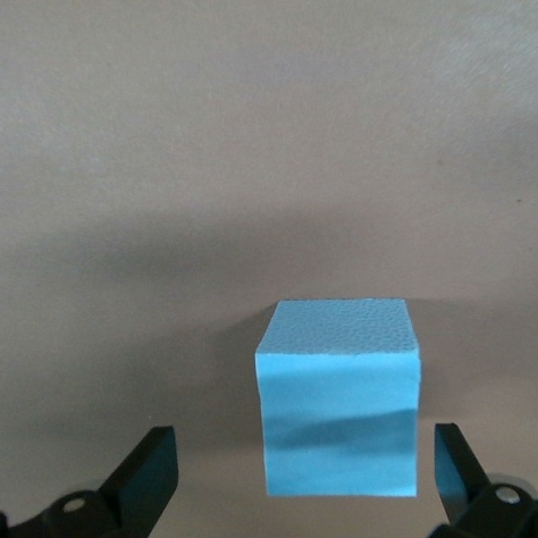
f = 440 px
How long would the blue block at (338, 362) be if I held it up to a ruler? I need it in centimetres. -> 8.0 centimetres
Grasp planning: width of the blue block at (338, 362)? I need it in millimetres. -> 54 millimetres
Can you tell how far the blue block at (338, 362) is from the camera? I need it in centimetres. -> 14.7 centimetres
